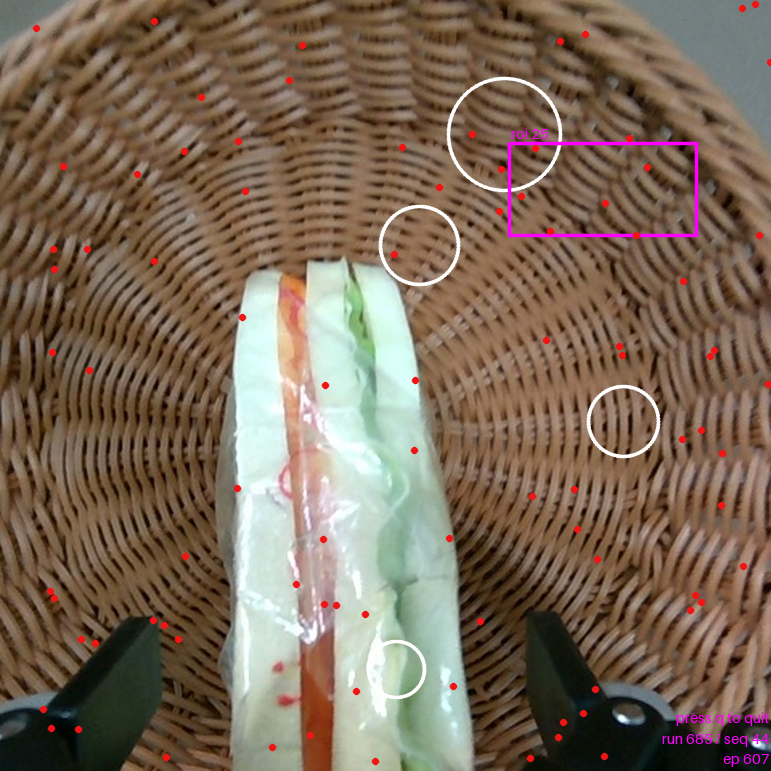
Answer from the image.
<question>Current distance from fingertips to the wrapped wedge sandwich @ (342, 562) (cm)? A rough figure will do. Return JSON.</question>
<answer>{"answer_cm": 4}</answer>
